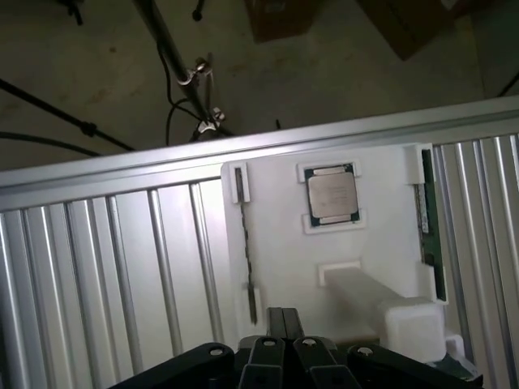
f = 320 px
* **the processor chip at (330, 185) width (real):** 0.043 meters
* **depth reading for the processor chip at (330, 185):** 0.286 meters
